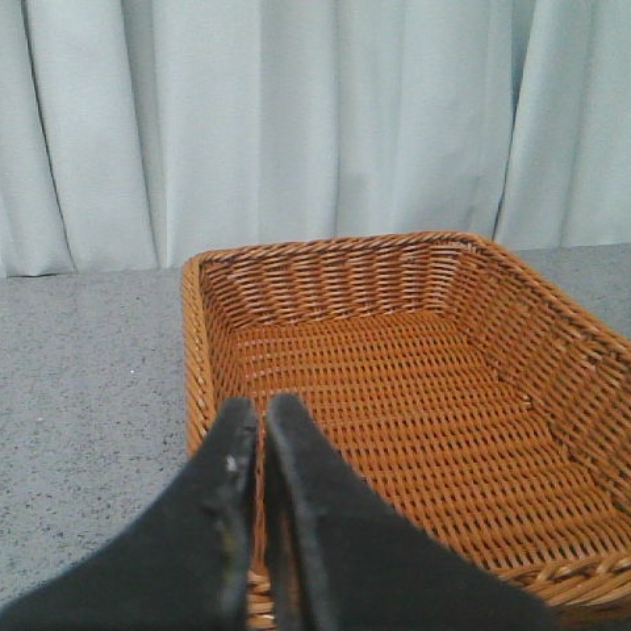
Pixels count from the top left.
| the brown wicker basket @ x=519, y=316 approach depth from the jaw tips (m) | 0.297 |
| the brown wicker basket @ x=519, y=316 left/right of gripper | right |
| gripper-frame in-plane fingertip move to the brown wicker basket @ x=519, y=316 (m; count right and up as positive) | [0.178, -0.095] |
